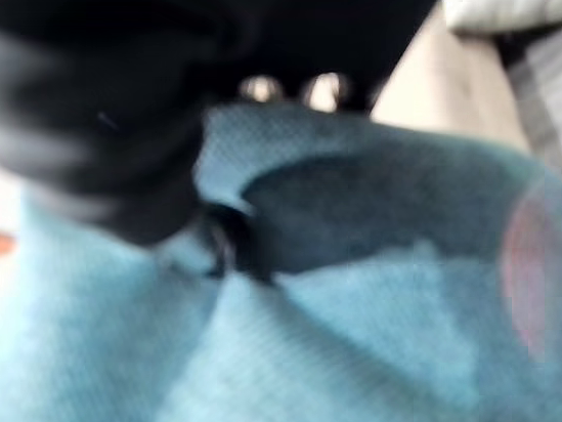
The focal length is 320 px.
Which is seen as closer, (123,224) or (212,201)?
(123,224)

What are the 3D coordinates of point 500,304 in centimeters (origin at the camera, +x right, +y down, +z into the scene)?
(5.3, 2.3, 7.9)

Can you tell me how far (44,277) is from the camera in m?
0.08

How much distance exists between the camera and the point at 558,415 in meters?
0.07

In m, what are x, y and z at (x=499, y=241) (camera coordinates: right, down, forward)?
(0.054, 0.008, 0.083)

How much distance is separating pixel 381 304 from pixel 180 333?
52 mm

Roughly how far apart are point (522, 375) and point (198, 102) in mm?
92

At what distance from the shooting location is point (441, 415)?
7.1 centimetres

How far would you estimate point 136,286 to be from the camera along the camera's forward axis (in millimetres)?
84

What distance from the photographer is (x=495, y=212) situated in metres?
0.08

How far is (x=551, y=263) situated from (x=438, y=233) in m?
0.03

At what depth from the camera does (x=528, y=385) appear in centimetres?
7.4

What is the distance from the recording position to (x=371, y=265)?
0.08 metres

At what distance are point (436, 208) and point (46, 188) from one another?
0.270 ft

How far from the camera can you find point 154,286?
0.09m
